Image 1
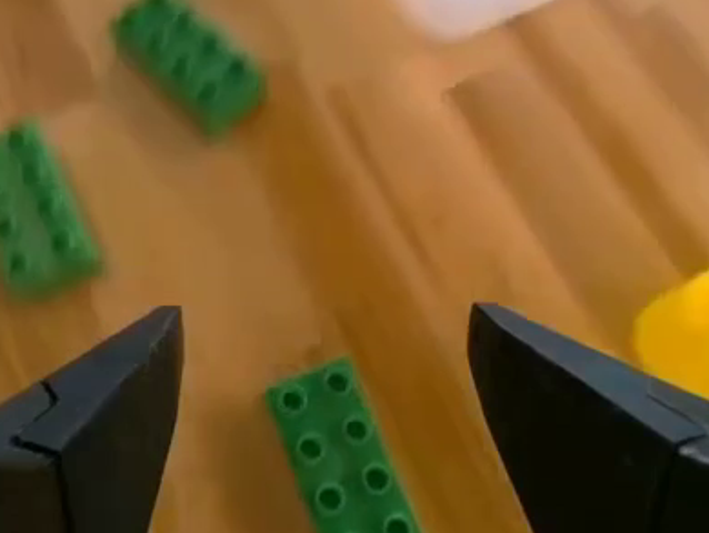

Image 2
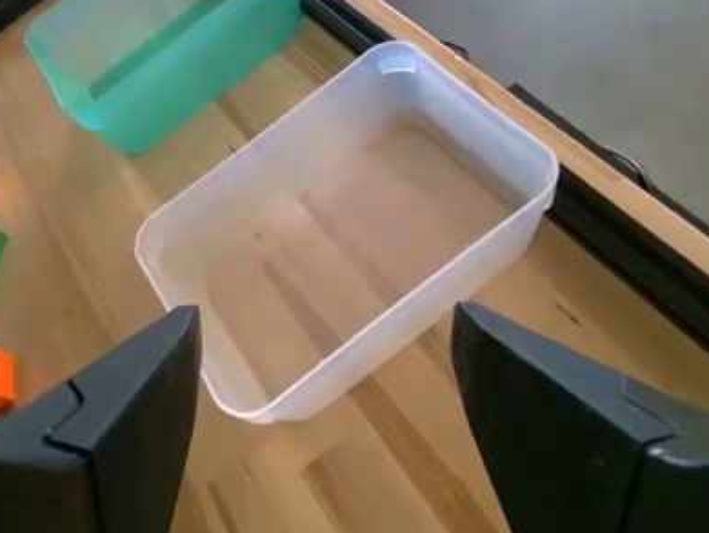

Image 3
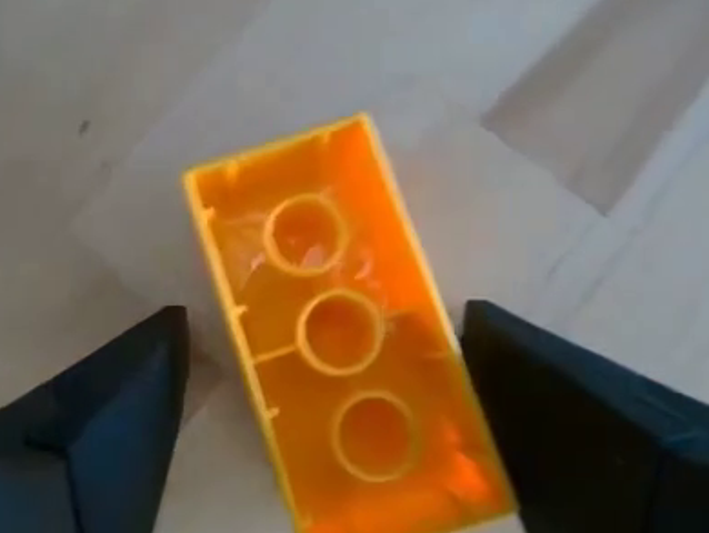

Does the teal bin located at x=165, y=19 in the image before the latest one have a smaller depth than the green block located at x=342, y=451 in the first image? No.
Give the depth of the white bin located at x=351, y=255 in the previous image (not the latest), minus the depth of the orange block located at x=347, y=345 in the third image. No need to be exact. 0.25 m.
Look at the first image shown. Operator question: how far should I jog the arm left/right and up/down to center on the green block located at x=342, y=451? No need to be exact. 0.01 m to the right, 0.08 m down.
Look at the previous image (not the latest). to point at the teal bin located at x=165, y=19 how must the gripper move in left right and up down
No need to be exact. 0.11 m to the left, 0.04 m up.
